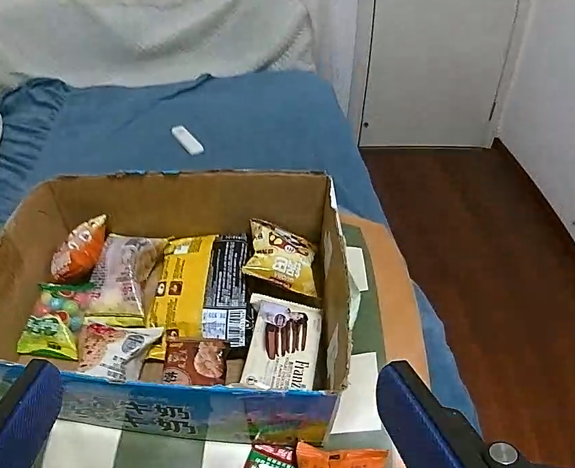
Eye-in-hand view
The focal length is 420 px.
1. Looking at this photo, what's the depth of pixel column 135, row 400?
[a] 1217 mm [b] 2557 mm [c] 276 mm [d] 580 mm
[c] 276 mm
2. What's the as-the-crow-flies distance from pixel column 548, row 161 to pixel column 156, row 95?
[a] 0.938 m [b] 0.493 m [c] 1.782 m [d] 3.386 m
[c] 1.782 m
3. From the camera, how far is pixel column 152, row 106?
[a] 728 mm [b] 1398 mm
[b] 1398 mm
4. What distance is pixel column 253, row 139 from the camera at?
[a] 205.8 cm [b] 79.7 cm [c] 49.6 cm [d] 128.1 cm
[d] 128.1 cm
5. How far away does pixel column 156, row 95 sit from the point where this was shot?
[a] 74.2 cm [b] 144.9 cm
[b] 144.9 cm
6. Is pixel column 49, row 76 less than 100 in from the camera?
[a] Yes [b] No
[a] Yes
